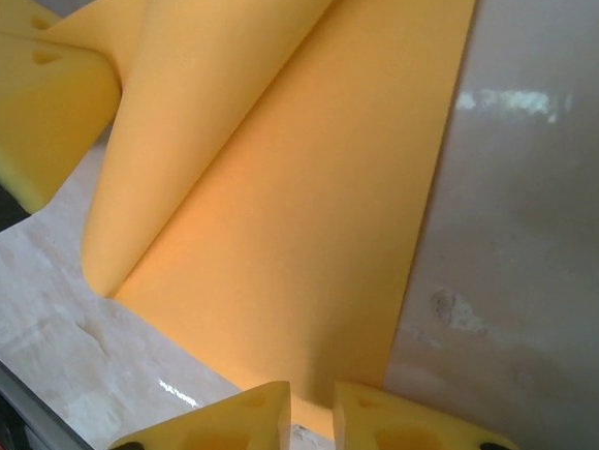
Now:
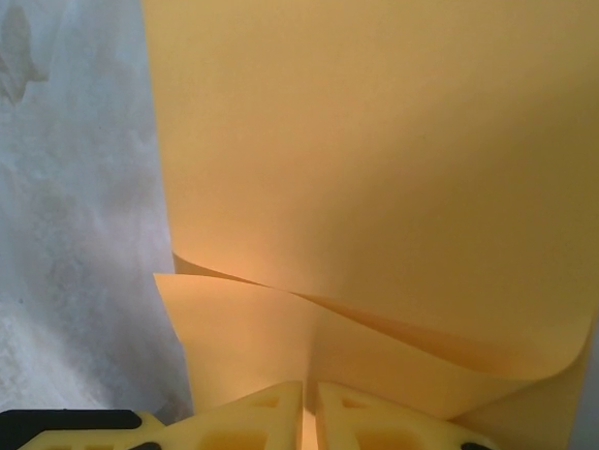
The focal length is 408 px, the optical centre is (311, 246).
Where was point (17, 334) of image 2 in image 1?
out of view
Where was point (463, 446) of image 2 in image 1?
on the gripper
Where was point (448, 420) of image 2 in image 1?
on the gripper
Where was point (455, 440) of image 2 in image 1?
on the gripper
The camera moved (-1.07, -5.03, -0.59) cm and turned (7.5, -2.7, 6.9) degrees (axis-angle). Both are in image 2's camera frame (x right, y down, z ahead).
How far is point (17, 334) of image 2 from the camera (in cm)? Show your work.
Same point in image 1: out of view, so can't triangulate
Estimated depth ≈ 22.8 cm
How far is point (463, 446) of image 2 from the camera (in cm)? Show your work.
Same point in image 1: it moves with the camera, so can't triangulate
Estimated depth ≈ 6.2 cm
